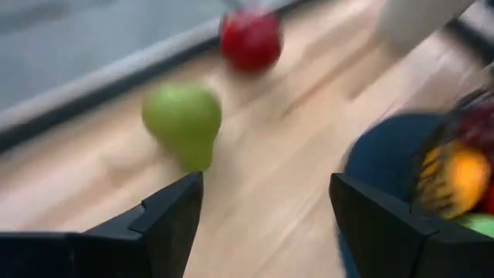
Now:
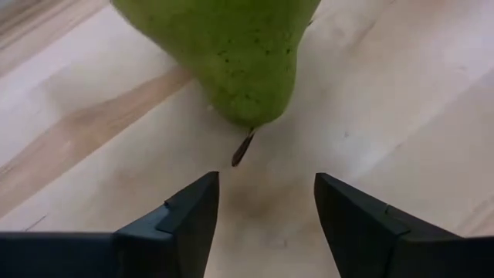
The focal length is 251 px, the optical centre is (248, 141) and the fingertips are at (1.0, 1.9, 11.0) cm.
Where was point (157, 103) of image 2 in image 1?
[152, 166]
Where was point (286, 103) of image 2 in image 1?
[211, 161]
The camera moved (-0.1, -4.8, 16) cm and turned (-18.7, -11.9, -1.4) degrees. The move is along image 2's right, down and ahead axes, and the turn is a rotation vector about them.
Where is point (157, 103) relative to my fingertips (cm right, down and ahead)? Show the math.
Same point in image 1: (152, 166)
Lens distortion: small
With the camera's turn undone = (152, 166) rotated by (18.7, 11.9, 1.4) degrees = (208, 82)
Shift in x = 208 - 157 = 51 px
Pixels from centre = 208 - 248 = -40 px
Depth = (focal length × move right - pixels from centre × move ahead) / shift = (251 × (-0.1) - (-40) × 16) / 51 = (-25.1 - (-640)) / 51 = 614.9 / 51 = 12.1 cm
Right of the camera = (x - centre x) × depth / focal length = (157 - 248) × 12.1 / 251 = -4.4 cm
Down from the camera = (y - centre y) × depth / focal length = (103 - 141) × 12.1 / 251 = -1.8 cm
From the fingertips = (right, down, depth) - fingertips = (-4.4, -1.8, 12.1) - (1.0, 1.9, 11.0) = (-5.4, -3.7, 1.1) cm
Would the fingertips close on that exact spot? no
